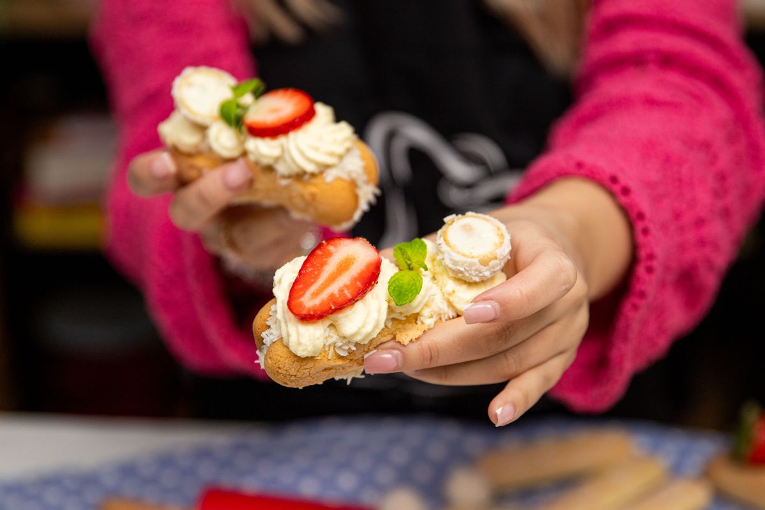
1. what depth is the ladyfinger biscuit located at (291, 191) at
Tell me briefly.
The range from the camera to the ladyfinger biscuit located at (291, 191) is 545 mm.
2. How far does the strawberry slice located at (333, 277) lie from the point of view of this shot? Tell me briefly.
The camera sees the strawberry slice located at (333, 277) at a depth of 439 mm.
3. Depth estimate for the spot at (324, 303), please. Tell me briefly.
The distance from the camera to the spot at (324, 303) is 438 mm.
